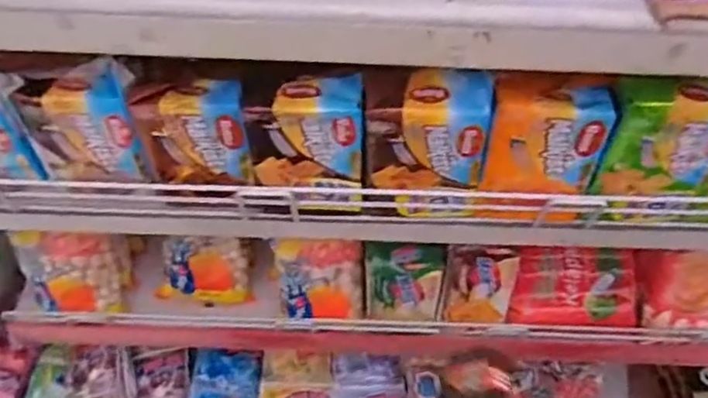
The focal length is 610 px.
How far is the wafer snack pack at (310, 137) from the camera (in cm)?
43.9
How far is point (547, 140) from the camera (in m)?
0.418
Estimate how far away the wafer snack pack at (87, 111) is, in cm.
44.1
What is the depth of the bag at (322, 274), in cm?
65.0
